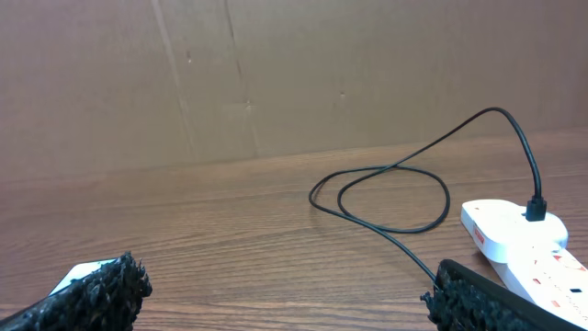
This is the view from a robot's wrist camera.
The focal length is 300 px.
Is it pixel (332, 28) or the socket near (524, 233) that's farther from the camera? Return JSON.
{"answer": "pixel (332, 28)"}
